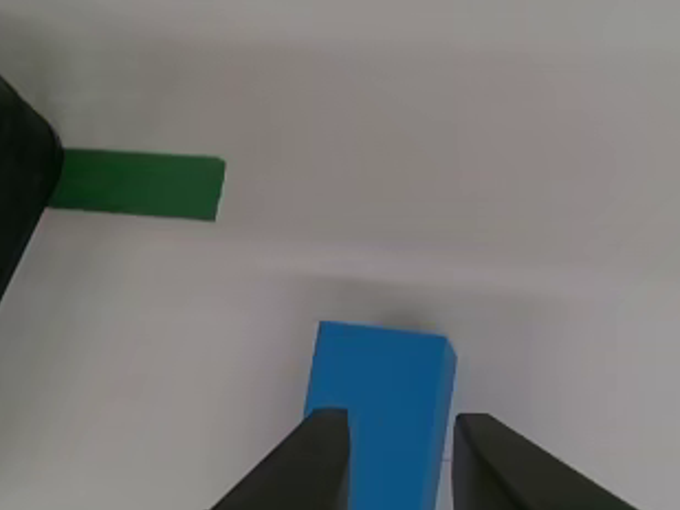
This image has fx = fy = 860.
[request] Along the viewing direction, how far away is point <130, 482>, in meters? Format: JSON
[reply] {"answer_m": 0.306}
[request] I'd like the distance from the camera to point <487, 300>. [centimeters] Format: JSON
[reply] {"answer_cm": 30.1}
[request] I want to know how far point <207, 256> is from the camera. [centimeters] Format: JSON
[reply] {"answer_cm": 32.8}
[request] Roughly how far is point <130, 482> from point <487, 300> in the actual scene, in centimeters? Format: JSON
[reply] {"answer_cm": 14.5}
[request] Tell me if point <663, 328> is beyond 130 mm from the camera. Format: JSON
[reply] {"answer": true}
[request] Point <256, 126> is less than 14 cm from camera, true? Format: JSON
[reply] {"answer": false}
